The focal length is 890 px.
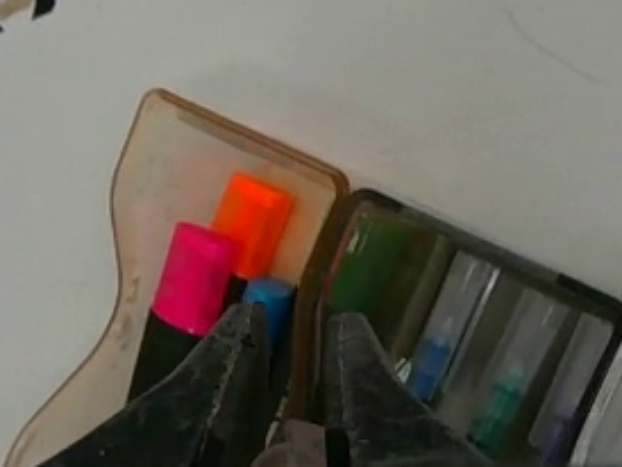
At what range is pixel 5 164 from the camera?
404 mm

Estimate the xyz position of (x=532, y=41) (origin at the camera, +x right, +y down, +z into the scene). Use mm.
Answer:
(71, -62, 285)

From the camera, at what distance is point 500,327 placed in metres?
0.273

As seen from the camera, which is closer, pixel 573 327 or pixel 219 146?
pixel 573 327

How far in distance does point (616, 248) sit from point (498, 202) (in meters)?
0.040

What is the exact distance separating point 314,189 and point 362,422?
22.5 cm

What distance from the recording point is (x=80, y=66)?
38.6 cm

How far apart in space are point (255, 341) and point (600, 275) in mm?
170

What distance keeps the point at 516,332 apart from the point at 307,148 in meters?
0.103

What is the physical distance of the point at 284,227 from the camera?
0.318 metres

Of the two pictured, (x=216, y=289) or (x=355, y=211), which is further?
(x=216, y=289)

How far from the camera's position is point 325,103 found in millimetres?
322

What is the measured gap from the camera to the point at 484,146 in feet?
0.952

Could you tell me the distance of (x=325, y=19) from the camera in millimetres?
325

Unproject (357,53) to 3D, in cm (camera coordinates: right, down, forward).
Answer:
(1.7, -6.4, 31.7)

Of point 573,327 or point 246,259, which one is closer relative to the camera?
point 573,327

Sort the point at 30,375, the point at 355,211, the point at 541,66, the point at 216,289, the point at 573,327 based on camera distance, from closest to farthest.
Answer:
the point at 355,211, the point at 573,327, the point at 541,66, the point at 216,289, the point at 30,375

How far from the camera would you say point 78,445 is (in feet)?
0.298

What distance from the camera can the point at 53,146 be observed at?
389 mm

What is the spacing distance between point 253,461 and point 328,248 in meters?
0.134

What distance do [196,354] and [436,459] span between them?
4.7cm

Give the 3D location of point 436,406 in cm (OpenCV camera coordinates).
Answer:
(4.0, 5.5, 28.4)

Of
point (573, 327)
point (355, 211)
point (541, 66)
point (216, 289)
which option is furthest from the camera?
point (216, 289)
